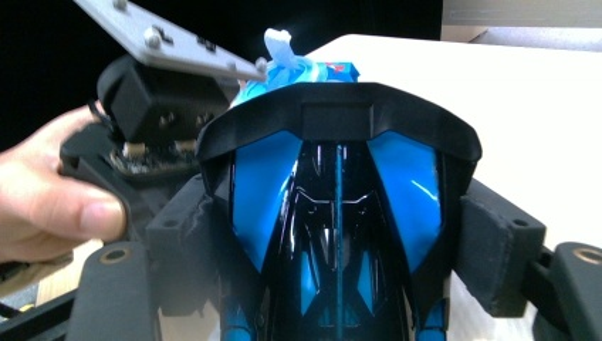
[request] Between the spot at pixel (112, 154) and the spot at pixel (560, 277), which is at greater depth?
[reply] spot at pixel (112, 154)
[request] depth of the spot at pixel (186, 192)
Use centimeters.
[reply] 8.0
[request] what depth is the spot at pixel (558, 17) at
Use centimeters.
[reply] 124.8
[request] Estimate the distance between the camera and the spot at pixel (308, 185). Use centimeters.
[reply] 7.3
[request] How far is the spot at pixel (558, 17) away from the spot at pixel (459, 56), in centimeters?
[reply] 125.9
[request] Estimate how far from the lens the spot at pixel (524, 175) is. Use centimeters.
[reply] 23.9
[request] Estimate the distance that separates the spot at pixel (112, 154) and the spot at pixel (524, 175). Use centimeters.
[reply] 27.7
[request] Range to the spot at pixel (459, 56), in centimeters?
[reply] 42.2
